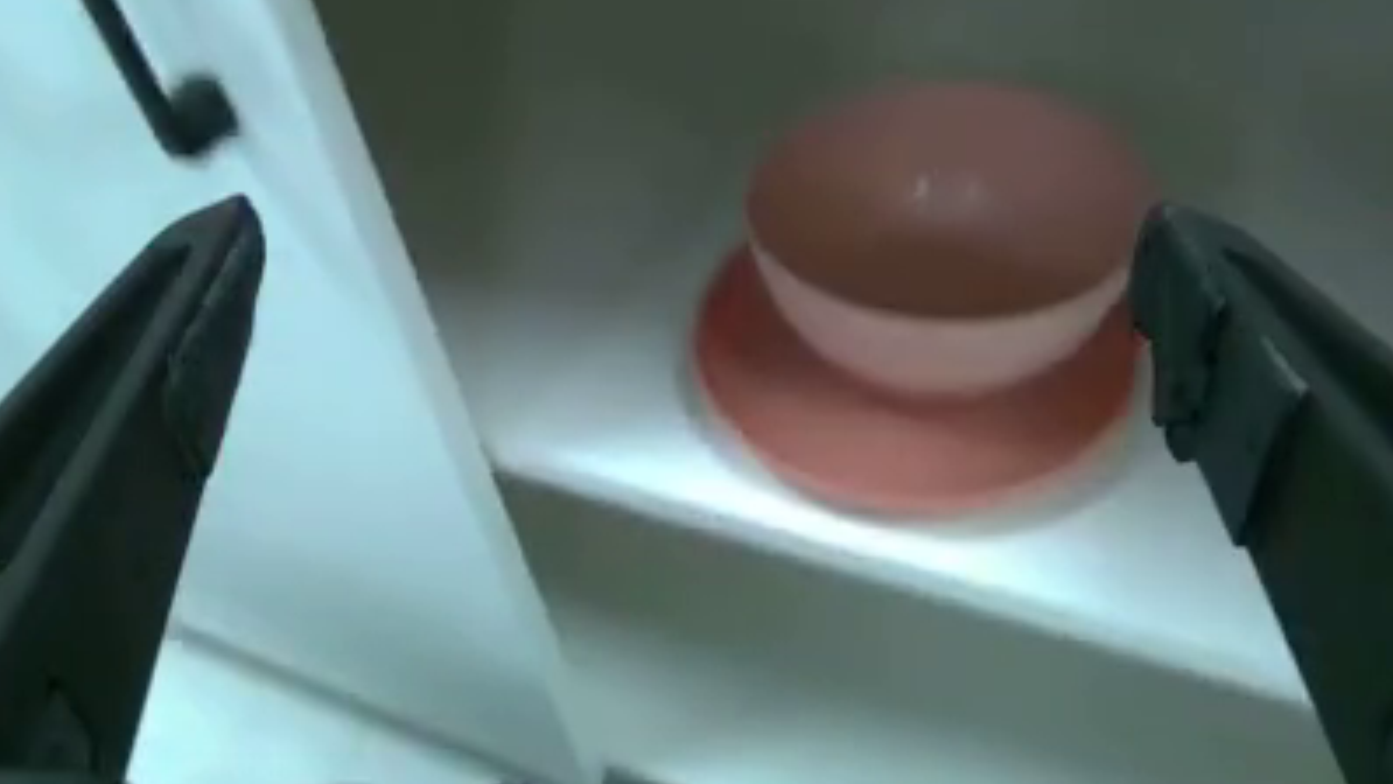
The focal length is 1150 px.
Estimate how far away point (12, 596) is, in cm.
7.3
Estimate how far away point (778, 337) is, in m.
0.429
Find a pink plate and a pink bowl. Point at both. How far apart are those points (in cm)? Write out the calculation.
Pink plate: pixel (897, 456), depth ~ 38.5 cm
Pink bowl: pixel (953, 197), depth ~ 45.6 cm
Offset across the image ~ 10.0 cm
Depth offset = 45.6 - 38.5 = 7.1 cm
Total distance = sqrt(offset across the image**2 + depth offset**2) = sqrt(10.0**2 + 7.1**2) = 12.3 cm
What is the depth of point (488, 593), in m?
0.517
